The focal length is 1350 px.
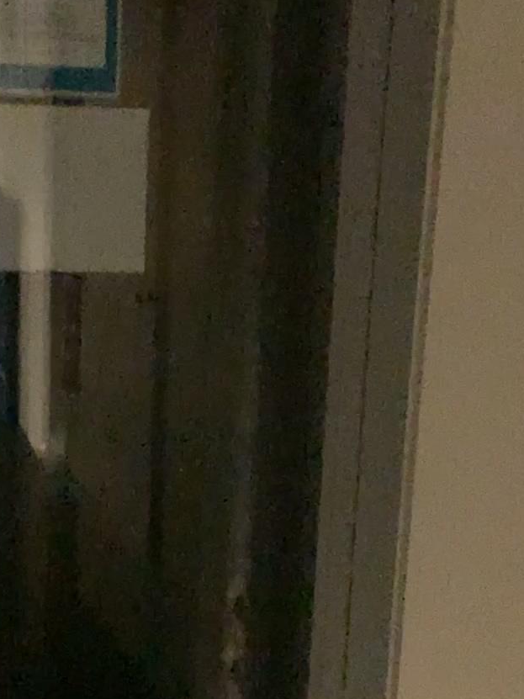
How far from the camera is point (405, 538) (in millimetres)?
1934

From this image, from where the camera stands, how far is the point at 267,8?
2.80 meters

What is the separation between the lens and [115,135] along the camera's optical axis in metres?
1.70

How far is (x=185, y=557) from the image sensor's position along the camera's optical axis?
10.5 ft

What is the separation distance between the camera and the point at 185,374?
10.3 feet

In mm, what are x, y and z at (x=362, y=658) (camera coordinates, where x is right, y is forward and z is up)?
(144, 1952, -448)

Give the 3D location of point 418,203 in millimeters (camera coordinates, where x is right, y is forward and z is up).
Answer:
(212, 1846, 197)

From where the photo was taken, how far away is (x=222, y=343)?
2.95m

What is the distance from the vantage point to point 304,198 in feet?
9.34

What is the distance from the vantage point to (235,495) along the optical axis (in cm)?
296

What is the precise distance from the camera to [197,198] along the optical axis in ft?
9.50
